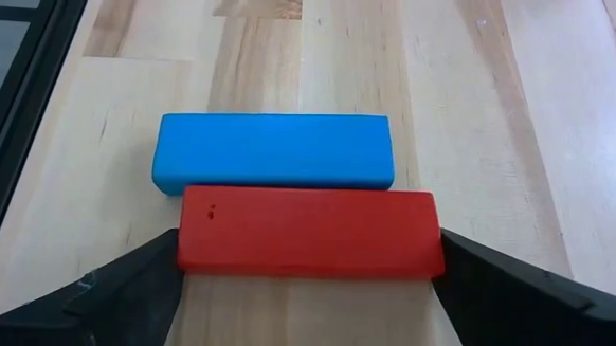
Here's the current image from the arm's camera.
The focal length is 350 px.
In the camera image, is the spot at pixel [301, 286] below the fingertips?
Yes.
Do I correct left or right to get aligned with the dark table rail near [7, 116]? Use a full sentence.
In the photo, the dark table rail near [7, 116] is found to the left of the gripper.
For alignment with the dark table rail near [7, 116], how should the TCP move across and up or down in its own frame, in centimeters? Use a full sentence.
The alignment correction needed for the dark table rail near [7, 116] in the gripper's own frame is 10.1 centimeters to the left and 3.8 centimeters up.
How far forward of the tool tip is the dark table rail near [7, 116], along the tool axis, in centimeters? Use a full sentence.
Along the tool axis, the dark table rail near [7, 116] sits beyond the tool tip by 1.8 centimeters.
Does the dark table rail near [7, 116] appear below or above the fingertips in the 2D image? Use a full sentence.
In the 2D image, the dark table rail near [7, 116] is above the fingertips.
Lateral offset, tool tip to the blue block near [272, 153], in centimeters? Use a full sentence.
The left-right offset of the blue block near [272, 153] with respect to the end effector is 1.3 centimeters to the left.
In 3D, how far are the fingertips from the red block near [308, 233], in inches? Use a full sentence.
The gap between the jaw tips and the red block near [308, 233] is about 0.8 inches.
